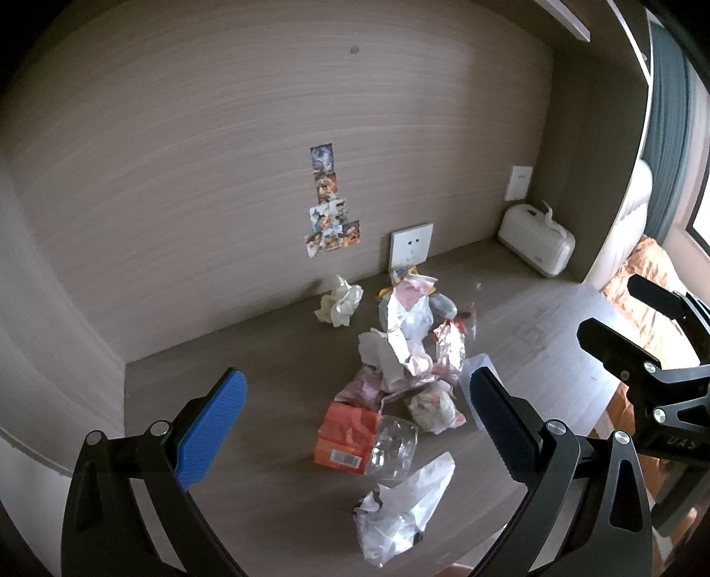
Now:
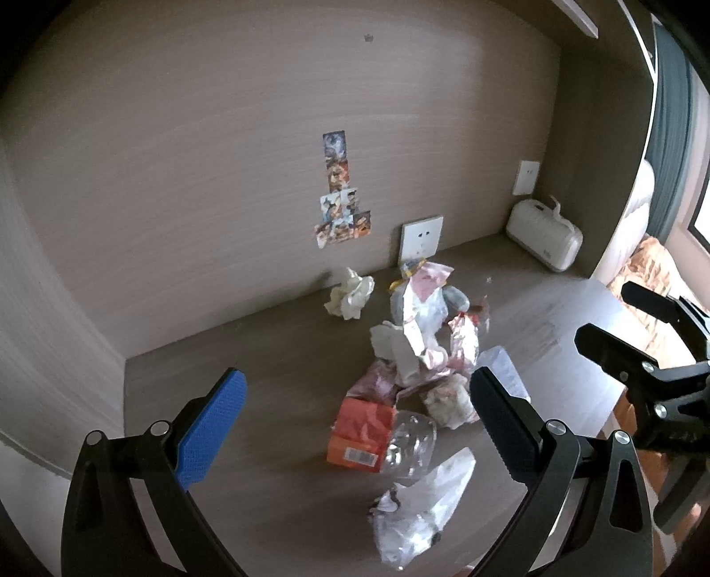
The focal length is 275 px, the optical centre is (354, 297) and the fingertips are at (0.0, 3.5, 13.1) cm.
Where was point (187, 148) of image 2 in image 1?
[180, 163]
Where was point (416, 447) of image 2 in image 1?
[400, 451]
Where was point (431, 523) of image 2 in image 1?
[411, 524]
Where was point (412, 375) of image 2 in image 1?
[396, 381]
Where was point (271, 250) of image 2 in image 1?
[263, 259]
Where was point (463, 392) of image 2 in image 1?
[446, 398]
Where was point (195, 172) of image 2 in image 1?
[188, 186]
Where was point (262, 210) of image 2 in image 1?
[253, 221]
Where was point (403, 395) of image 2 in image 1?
[388, 400]
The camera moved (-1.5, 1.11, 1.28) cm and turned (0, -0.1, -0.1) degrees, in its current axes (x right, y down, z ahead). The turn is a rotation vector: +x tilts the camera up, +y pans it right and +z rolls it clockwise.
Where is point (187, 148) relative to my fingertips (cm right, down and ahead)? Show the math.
Same point in image 1: (180, 163)
Lens distortion: too large to triangulate
Depth by eye ≈ 21.3 cm
Right of the camera ≈ -17.2 cm
Down from the camera ≈ -15.4 cm
From the fingertips = (right, down, depth) - fingertips = (-17.2, -15.4, 21.3) - (0.0, 3.5, 13.1) = (-17.2, -18.9, 8.2) cm
Would closing now pinch that exact spot? no
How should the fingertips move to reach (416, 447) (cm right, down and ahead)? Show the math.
Same point in image 1: (400, 451)
Lens distortion: too large to triangulate
Depth by eye ≈ 23.8 cm
Right of the camera ≈ 6.1 cm
Down from the camera ≈ 14.9 cm
From the fingertips = (right, down, depth) - fingertips = (6.1, 14.9, 23.8) - (0.0, 3.5, 13.1) = (6.1, 11.4, 10.7) cm
Would closing now pinch that exact spot? no
